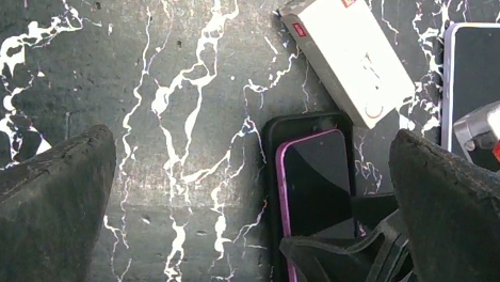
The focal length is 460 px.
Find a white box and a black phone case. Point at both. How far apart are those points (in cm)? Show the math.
White box: pixel (327, 17), depth ~ 34.9 cm
Black phone case: pixel (290, 127), depth ~ 37.2 cm
Gap in the image plane ~ 8.9 cm
Depth gap = 37.2 - 34.9 = 2.3 cm
Straight-line distance = sqrt(gap in the image plane**2 + depth gap**2) = sqrt(8.9**2 + 2.3**2) = 9.2 cm
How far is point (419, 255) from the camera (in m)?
0.122
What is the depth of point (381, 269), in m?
0.245
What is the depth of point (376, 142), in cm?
41.0
